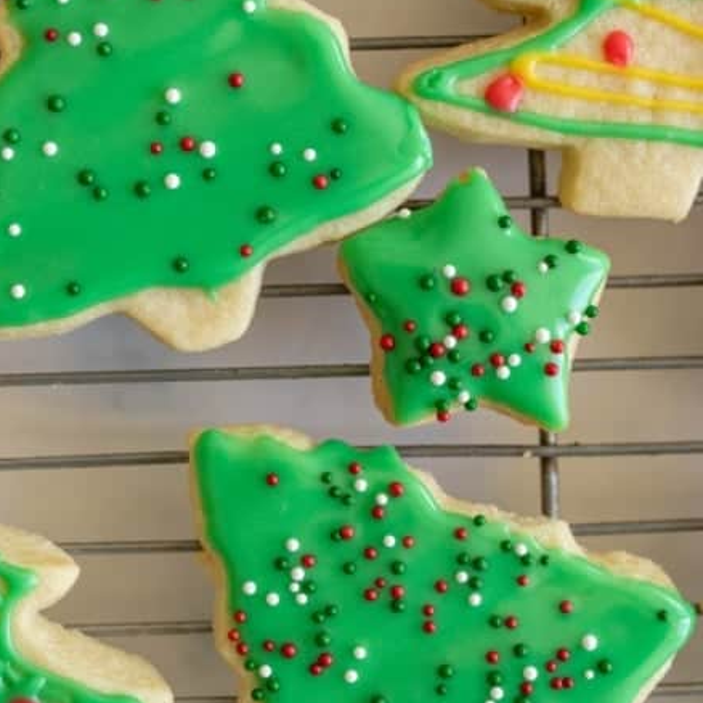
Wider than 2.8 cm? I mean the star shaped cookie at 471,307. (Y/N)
Y
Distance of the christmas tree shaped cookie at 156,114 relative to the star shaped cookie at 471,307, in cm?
6.1 cm
